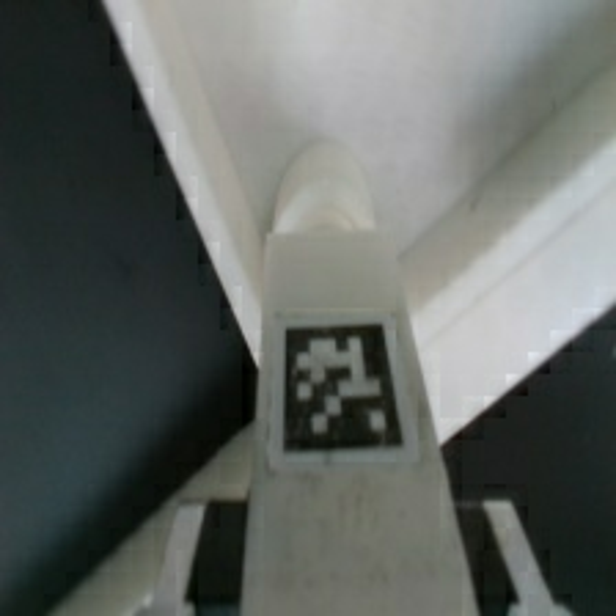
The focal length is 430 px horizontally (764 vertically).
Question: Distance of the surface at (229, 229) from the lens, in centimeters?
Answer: 12.0

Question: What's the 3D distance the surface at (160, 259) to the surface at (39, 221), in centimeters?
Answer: 4.0

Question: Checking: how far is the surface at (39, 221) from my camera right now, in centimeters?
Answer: 14.6

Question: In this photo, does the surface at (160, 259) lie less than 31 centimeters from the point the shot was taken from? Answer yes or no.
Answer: yes

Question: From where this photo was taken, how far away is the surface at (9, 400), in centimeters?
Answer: 16.3

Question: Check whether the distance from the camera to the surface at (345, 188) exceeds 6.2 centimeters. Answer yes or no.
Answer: yes

